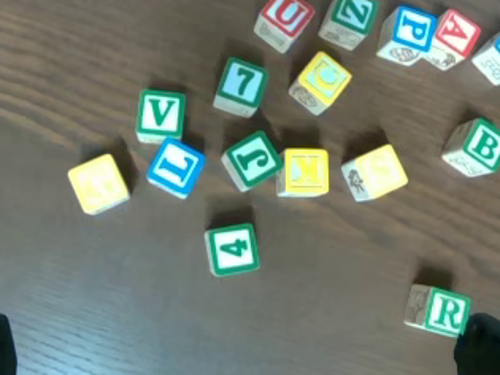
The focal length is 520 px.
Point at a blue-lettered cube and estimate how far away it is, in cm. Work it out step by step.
Position in the image: (176, 166)
Edges: (154, 157), (197, 179)
Span in the image = sqrt((197 - 154)^2 + (179 - 157)^2) = 48 px
Physical span ≈ 3.1 cm
Depth = focal length * physical span / span in the image = 520 * 3.1 / 48 = 33.6 cm
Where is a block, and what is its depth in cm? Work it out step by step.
Position in the image: (96, 178)
Edges: (88, 163), (109, 207)
Span in the image = sqrt((109 - 88)^2 + (207 - 163)^2) = 49 px
Physical span ≈ 3.2 cm
Depth = focal length * physical span / span in the image = 520 * 3.2 / 49 = 34.0 cm
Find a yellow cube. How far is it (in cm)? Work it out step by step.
Position in the image: (303, 181)
Edges: (303, 148), (303, 196)
Span in the image = 196 - 148 = 48 px
Physical span ≈ 3.2 cm
Depth = focal length * physical span / span in the image = 520 * 3.2 / 48 = 34.7 cm
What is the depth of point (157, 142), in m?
0.358
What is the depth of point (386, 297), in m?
0.375
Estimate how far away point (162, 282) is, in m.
0.358
